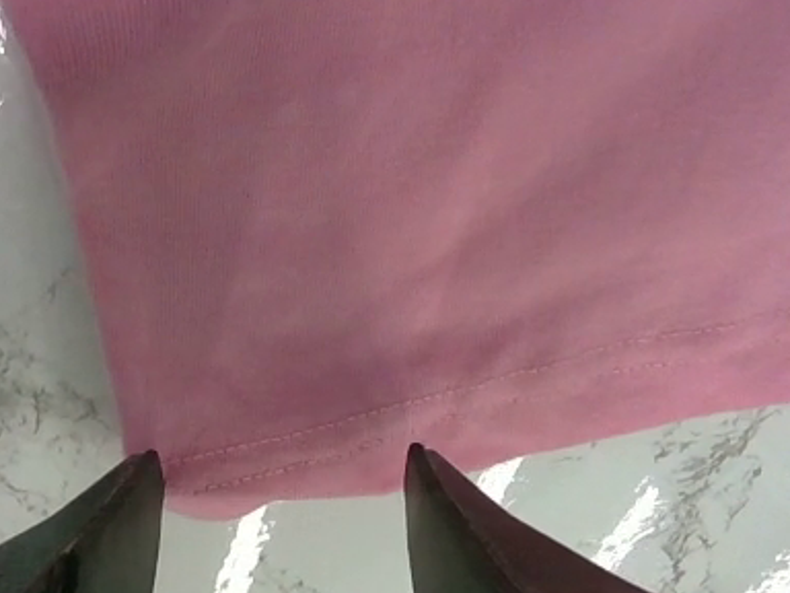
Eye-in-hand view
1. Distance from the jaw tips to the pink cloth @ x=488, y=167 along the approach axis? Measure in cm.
Around 3.1 centimetres to go.
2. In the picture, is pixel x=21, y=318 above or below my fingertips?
In the picture, pixel x=21, y=318 is above the fingertips.
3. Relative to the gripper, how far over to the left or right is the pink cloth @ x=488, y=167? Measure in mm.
Probably 35 millimetres right.
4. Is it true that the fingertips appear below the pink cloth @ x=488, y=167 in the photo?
Yes.
